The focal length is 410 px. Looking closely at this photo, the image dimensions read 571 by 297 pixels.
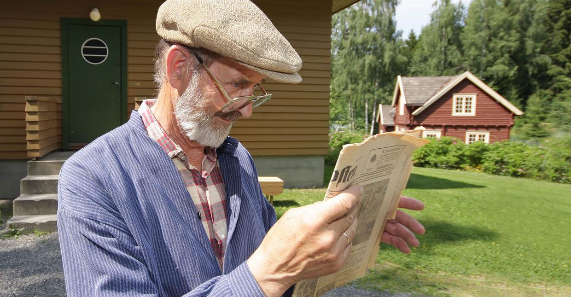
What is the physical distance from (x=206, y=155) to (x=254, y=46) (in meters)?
0.53

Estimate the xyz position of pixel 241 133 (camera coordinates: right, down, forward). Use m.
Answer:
(-0.95, -0.33, 8.88)

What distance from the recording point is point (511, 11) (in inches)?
1658

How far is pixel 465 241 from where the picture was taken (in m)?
6.35

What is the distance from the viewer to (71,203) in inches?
42.1

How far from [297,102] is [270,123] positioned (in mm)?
787

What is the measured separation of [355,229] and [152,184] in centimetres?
62

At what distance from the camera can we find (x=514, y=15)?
4247 centimetres

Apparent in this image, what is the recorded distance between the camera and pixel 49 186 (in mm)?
6355

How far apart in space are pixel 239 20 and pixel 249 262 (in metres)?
0.73

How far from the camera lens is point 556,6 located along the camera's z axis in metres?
44.5

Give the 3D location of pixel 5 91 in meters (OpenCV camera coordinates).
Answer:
(-5.29, -1.07, 7.72)

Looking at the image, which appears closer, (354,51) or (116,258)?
(116,258)

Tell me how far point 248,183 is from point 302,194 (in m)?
7.00

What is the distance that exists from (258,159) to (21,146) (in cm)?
461

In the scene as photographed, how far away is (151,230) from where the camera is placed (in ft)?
3.88

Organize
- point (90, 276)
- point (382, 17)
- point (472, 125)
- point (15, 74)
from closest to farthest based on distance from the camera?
point (90, 276), point (15, 74), point (472, 125), point (382, 17)

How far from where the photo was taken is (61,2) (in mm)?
7773

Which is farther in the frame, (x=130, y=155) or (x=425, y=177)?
(x=425, y=177)

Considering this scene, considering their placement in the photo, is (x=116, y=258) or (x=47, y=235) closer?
(x=116, y=258)

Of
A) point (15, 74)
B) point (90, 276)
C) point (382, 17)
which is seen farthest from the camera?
point (382, 17)

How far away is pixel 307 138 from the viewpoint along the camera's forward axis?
9.29 m

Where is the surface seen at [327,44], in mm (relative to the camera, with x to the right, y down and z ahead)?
(944, -2321, 9164)
